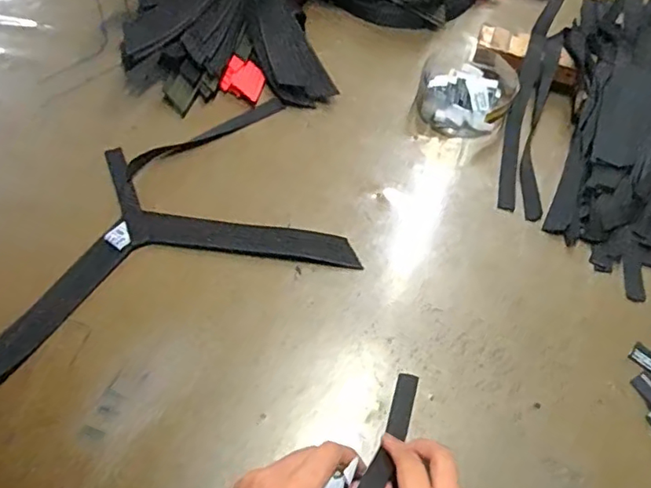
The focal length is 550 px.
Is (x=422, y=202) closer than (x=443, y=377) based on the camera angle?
No

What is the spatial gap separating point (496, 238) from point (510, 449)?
193 millimetres

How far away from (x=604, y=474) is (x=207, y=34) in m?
0.549

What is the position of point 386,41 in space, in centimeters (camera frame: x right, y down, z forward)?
(7.3, -23.4, 65.0)

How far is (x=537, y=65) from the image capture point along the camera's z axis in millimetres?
576

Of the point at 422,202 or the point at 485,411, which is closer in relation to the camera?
the point at 485,411

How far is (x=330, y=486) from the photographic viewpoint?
0.357 meters

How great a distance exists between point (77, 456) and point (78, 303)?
0.128m

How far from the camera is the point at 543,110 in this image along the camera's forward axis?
1.954ft

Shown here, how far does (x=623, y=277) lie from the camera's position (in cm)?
49.6

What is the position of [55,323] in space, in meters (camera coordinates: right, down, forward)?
(-0.224, 0.067, 0.466)

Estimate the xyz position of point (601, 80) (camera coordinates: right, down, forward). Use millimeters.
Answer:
(271, -160, 538)

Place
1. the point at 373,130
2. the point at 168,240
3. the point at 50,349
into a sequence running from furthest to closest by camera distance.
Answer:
the point at 373,130 > the point at 168,240 > the point at 50,349

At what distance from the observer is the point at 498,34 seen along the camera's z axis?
59.4cm

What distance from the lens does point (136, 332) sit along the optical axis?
0.465 m

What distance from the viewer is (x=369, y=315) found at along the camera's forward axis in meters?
0.471

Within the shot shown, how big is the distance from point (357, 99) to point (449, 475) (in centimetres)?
40.1

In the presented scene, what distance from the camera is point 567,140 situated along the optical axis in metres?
0.575

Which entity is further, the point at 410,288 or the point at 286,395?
the point at 410,288

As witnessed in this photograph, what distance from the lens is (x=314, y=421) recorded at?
0.421 metres

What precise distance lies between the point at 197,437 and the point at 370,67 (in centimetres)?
42.9

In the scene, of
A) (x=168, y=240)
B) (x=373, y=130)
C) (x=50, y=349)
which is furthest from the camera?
(x=373, y=130)

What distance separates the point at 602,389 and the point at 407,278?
0.186m
